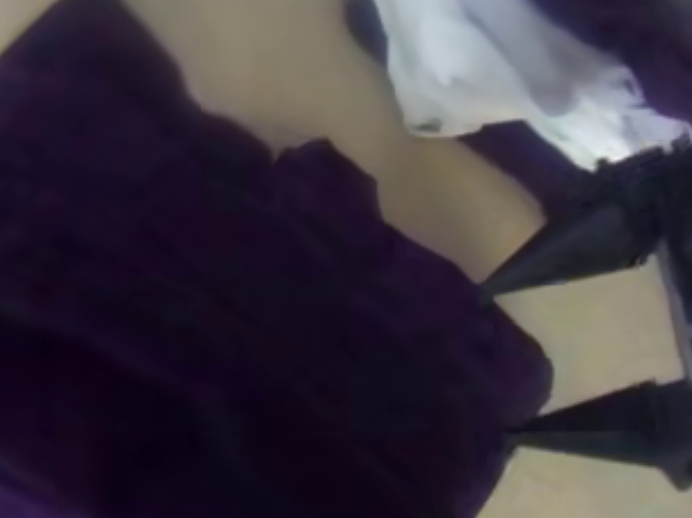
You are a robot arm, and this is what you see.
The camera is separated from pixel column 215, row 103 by 46 cm.
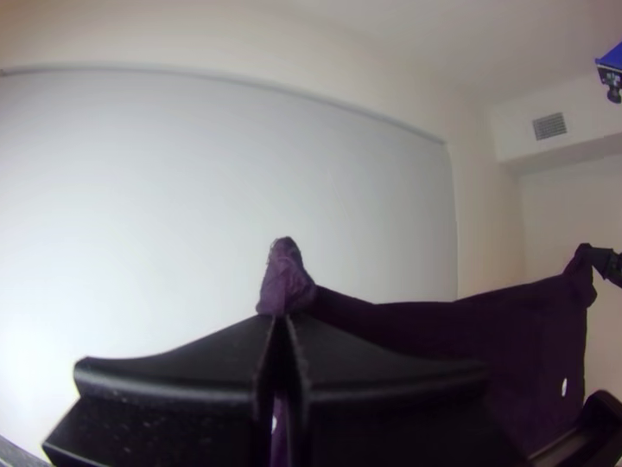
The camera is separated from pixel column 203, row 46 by 74 cm.
